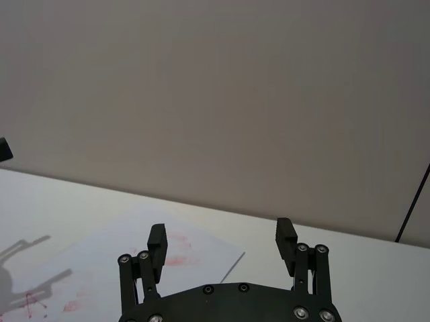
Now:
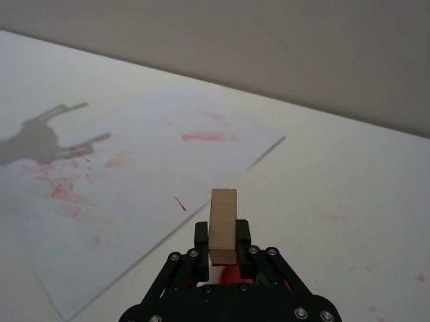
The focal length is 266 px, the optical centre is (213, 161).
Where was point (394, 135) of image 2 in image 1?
[341, 238]
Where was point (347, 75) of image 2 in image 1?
[290, 190]
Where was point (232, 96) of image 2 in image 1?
[193, 214]
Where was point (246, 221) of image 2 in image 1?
out of view
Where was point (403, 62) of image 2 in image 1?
[330, 179]
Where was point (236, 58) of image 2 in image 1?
[193, 180]
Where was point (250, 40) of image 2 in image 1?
[204, 166]
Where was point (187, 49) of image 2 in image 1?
[148, 174]
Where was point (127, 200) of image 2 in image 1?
out of view
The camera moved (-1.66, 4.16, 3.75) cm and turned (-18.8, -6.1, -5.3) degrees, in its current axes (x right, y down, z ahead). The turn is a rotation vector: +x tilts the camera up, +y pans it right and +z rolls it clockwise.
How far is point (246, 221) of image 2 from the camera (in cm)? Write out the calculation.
Match in image 1: out of view, so can't triangulate
Depth: about 16.7 cm
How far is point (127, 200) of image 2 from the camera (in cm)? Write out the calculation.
Match in image 1: out of view, so can't triangulate
Depth: about 27.5 cm
